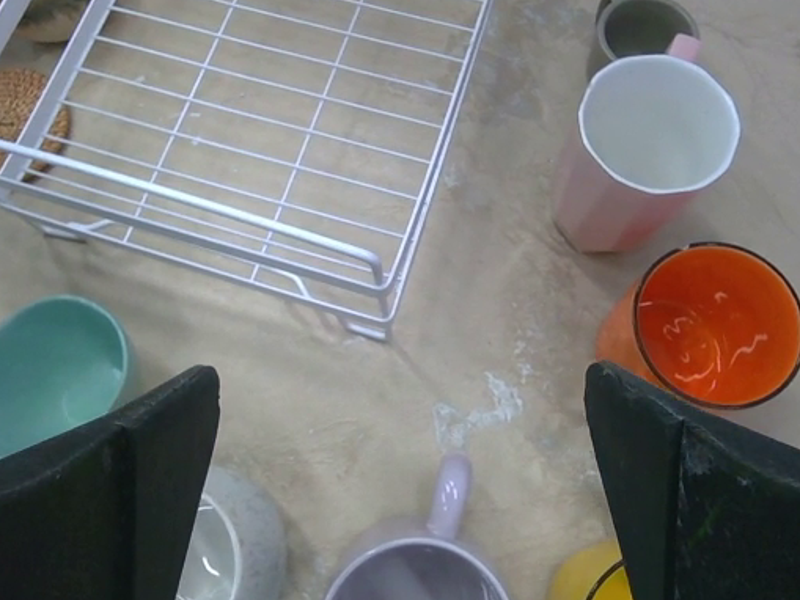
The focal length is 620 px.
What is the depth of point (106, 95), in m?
0.453
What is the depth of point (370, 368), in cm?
39.2
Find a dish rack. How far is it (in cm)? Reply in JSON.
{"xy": [260, 79], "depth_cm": 45.5}
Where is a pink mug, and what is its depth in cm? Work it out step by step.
Position in the image: (654, 139)
Edge pixels: (554, 212), (714, 80)
Apparent span = sqrt((714 - 554)^2 + (212 - 80)^2) = 207 px
Real span: about 11.1 cm
Depth = focal length * real span / apparent span = 620 * 11.1 / 207 = 33.2 cm
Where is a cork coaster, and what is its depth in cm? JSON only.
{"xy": [5, 102], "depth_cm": 44.6}
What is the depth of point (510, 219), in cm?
42.1
